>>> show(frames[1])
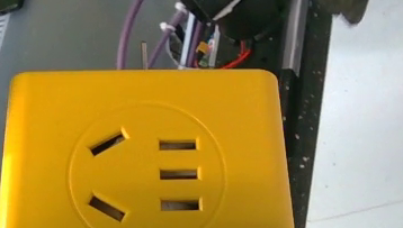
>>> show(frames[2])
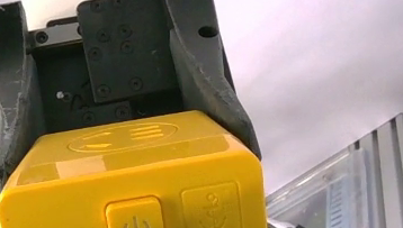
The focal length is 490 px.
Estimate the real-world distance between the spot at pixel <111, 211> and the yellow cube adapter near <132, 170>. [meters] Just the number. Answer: 0.010
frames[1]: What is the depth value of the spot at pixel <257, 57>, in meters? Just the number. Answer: 0.501
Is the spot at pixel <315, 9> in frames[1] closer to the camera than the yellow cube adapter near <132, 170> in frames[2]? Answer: Nope.
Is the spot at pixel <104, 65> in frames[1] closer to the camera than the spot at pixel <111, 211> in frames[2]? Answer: Nope.
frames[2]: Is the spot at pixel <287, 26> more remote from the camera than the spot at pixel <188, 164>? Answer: Yep.
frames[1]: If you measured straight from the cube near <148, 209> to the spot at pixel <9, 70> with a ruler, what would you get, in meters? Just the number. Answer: 0.679
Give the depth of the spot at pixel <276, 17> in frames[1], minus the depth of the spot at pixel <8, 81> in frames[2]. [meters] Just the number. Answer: 0.315
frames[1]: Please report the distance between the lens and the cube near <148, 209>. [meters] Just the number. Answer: 0.090
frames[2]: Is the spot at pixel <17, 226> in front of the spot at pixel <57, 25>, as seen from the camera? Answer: Yep.
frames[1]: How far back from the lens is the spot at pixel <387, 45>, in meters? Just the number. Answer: 0.450
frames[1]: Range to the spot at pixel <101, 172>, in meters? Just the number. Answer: 0.092
